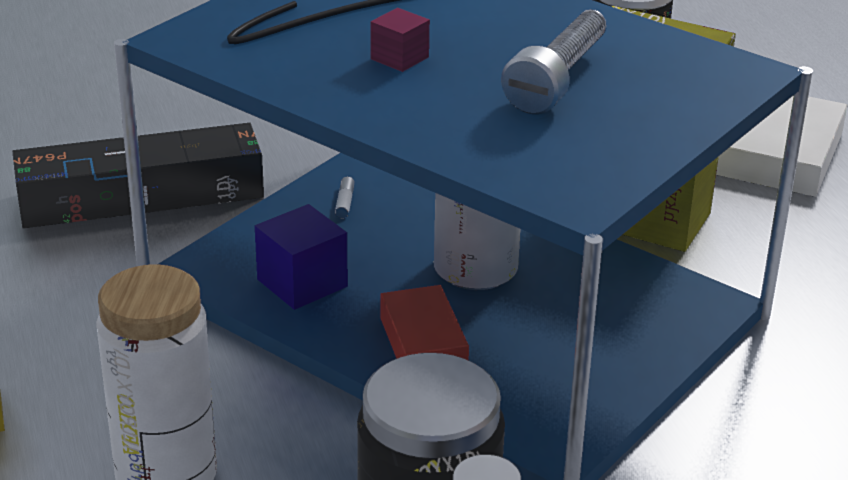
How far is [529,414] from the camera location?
1008 millimetres

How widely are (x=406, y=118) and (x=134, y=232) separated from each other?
0.841 ft

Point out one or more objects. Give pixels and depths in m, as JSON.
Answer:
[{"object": "jar", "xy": [427, 418], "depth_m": 0.813}, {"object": "block", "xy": [422, 323], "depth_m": 1.049}]

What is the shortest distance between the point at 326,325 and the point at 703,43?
0.315 metres

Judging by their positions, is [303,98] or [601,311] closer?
[303,98]

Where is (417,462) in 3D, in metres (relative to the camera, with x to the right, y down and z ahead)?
(-0.003, 0.114, 0.810)

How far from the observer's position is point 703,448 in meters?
1.004

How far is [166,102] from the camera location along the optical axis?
1366 millimetres

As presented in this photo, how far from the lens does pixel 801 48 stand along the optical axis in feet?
4.828

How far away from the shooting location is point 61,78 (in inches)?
55.07

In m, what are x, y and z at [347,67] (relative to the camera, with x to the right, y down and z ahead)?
(-0.049, -0.109, 1.006)

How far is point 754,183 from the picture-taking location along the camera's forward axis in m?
1.271

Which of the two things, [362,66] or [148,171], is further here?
[148,171]

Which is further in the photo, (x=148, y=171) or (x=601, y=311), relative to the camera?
(x=148, y=171)

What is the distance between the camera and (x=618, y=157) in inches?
36.17

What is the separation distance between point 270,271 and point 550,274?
0.657 feet

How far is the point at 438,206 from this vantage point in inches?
43.16

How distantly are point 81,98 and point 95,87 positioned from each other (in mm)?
22
